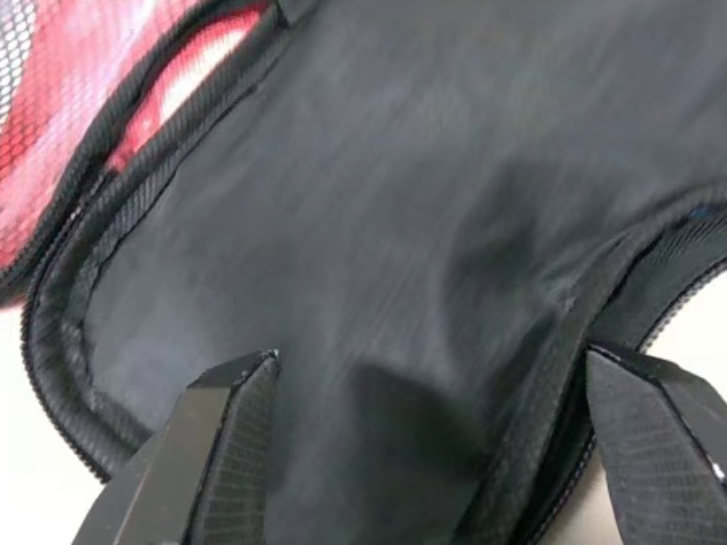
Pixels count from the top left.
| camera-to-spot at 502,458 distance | 0.101m |
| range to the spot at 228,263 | 0.132m |
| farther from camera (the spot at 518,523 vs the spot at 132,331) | the spot at 132,331 |
